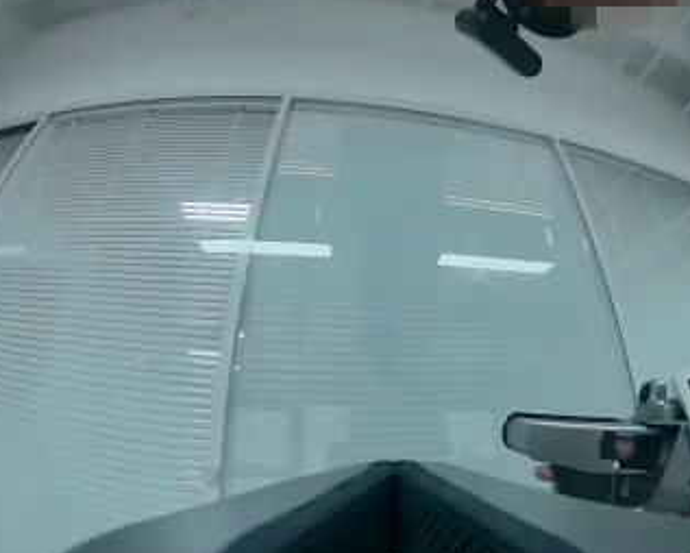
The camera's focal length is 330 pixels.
> The point at (255, 101) is how far from the point at (558, 377)? I need it in mm.
Around 1344 mm
> Quick one: depth of the point at (490, 369)? I need it in mm.
Around 722 mm
> Could you estimate how far the point at (255, 101) is from the camera? I need it in mm.
Around 1157 mm
> How far is the point at (196, 99) away from the point at (604, 260)? I need it in mm.
Around 1573 mm
> Given the point at (604, 260) and the point at (558, 377), return the one closer to the camera.
The point at (558, 377)
> What is the distance between the point at (114, 257) and the point at (490, 369), measured point to point? I need it in mm.
Around 1038 mm
> Depth to the point at (632, 310), please. I need it in mm.
Around 815 mm
> Work out how far the point at (196, 99) is from the camera's viewpoint. I need it in mm.
Around 1154 mm
